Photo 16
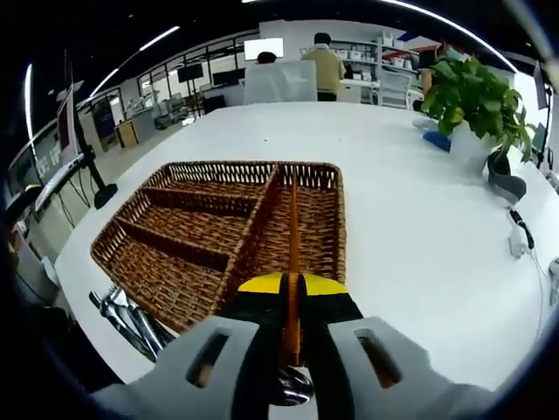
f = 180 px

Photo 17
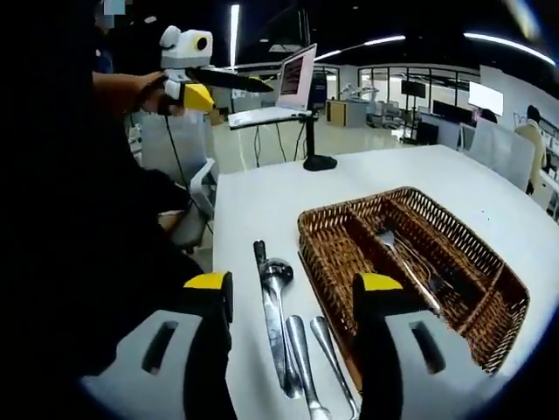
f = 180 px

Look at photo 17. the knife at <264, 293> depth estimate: 21.0 centimetres.
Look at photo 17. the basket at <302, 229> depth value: 24.3 centimetres.
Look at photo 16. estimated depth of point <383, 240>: 21.5 centimetres.
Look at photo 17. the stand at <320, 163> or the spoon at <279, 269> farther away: The stand.
